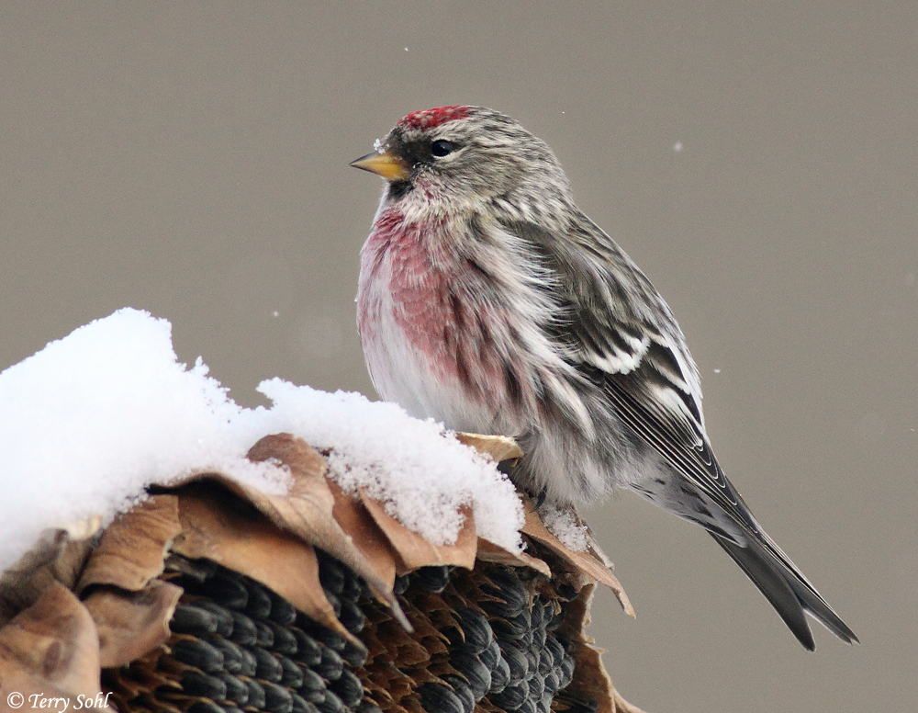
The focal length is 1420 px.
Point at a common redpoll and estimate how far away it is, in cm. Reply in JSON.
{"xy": [542, 334], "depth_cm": 26.4}
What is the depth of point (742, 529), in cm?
27.5
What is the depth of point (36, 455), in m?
0.16
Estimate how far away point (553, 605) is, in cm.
18.4
